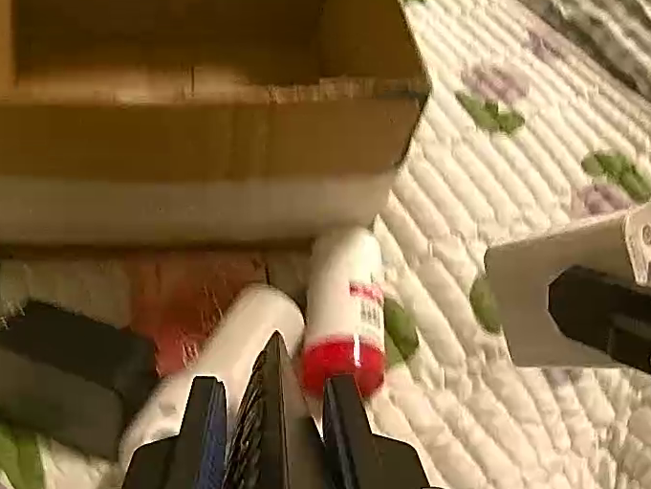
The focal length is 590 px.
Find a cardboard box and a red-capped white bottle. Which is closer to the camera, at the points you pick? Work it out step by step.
Cardboard box: pixel (136, 71), depth ≈ 37.1 cm
Red-capped white bottle: pixel (342, 339), depth ≈ 24.3 cm
Compare the depths: 24.3 < 37.1
Closer: red-capped white bottle
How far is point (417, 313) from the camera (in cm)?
28.5
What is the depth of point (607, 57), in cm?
36.9
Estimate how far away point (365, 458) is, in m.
0.090
